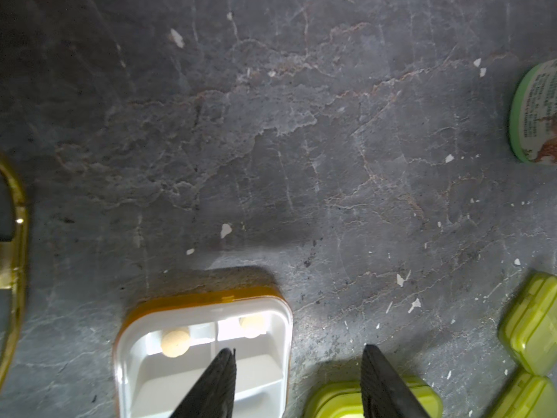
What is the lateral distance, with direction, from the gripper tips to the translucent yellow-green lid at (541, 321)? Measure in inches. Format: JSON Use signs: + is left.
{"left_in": -7.4}

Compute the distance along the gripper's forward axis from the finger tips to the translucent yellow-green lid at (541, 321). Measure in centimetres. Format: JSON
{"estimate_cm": 8.2}

